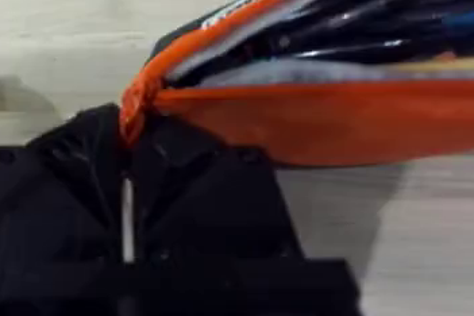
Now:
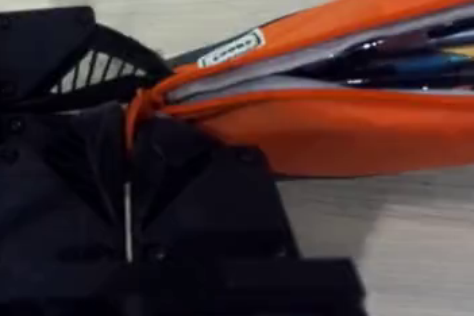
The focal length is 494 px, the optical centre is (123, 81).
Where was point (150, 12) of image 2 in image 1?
out of view
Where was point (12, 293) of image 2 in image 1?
on the gripper
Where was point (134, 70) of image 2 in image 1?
moved
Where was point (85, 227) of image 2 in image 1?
on the gripper
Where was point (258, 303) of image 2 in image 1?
on the gripper
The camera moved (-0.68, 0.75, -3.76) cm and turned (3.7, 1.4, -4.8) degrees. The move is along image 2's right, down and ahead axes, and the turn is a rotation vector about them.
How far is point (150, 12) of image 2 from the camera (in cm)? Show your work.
Same point in image 1: out of view, so can't triangulate
Depth by eye ≈ 33.0 cm
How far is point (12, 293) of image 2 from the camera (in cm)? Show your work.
Same point in image 1: it moves with the camera, so can't triangulate
Depth by eye ≈ 10.1 cm
